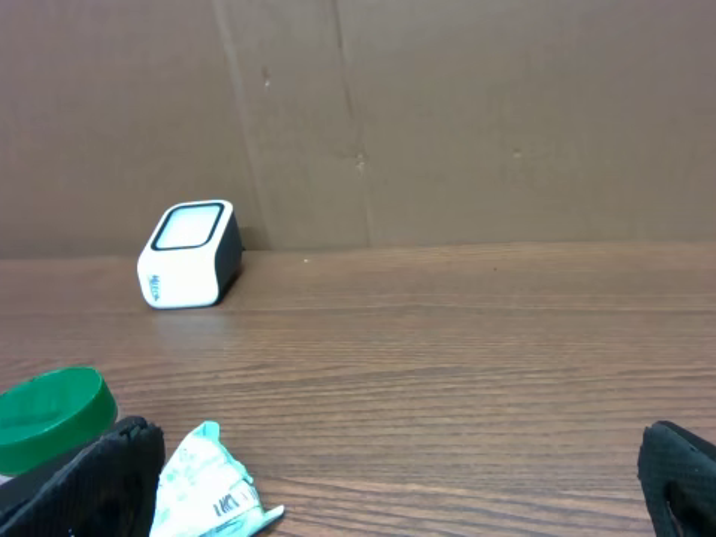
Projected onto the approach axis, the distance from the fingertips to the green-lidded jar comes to 142 millimeters.
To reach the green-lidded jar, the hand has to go left.
